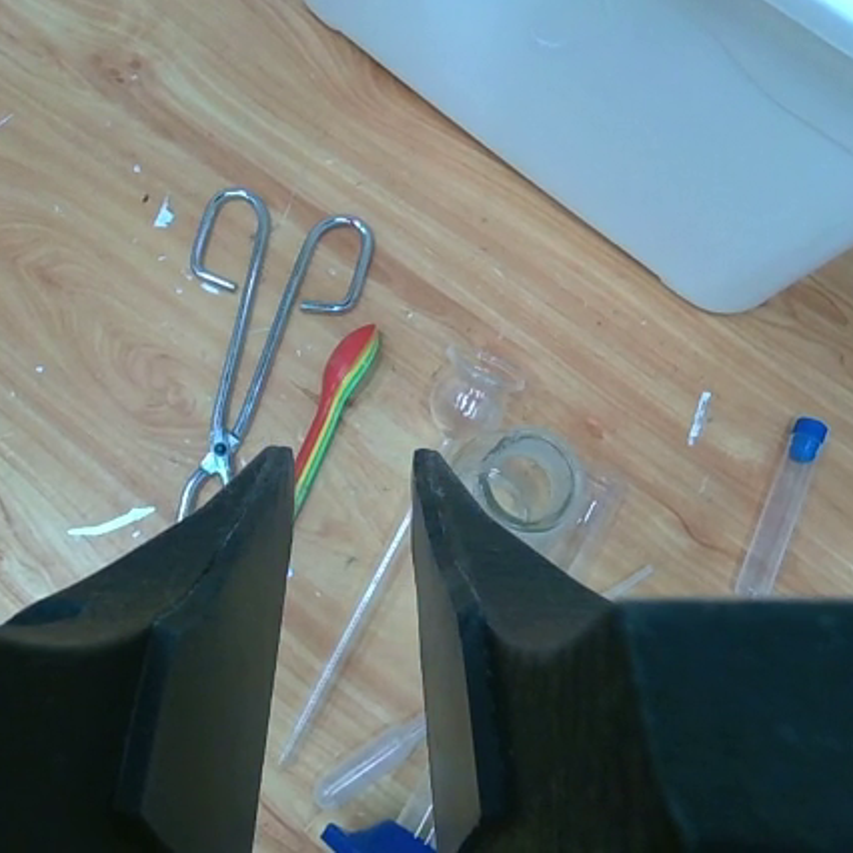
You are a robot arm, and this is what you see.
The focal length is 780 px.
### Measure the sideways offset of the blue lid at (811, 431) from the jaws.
right 18.7 centimetres

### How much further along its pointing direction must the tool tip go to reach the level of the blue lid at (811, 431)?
~11.0 centimetres

